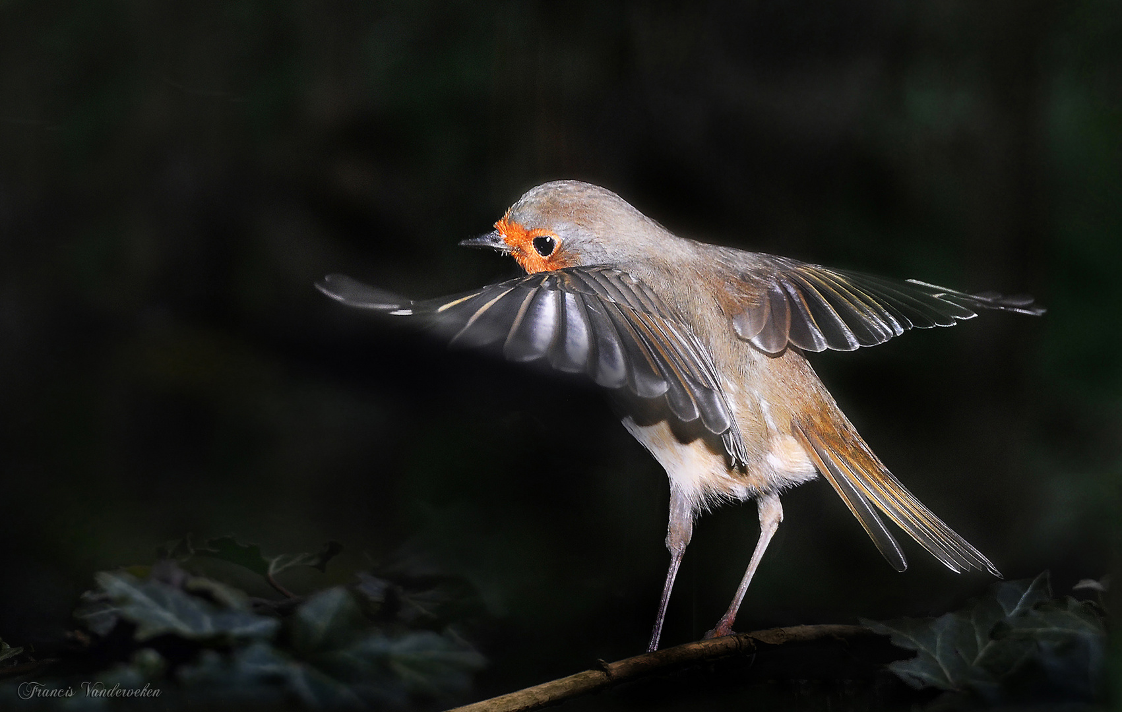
The point at (1036, 132) vs the dark green leaf @ (177, 610), which is nearer the lens?
A) the point at (1036, 132)
B) the dark green leaf @ (177, 610)
Answer: B
Compute the depth of the ivy leaf @ (1004, 644) in camera coordinates.
A) 21 cm
B) 45 cm
Answer: A
what is distance between the ivy leaf @ (1004, 644) and the dark green leaf @ (177, 610)
A) 10 cm
B) 17 cm
Answer: B
camera to the point at (376, 331) distance pls
A) 11 cm
B) 21 cm
Answer: B
Depth reading at the point at (911, 171)?
A) 23 cm
B) 39 cm
Answer: A
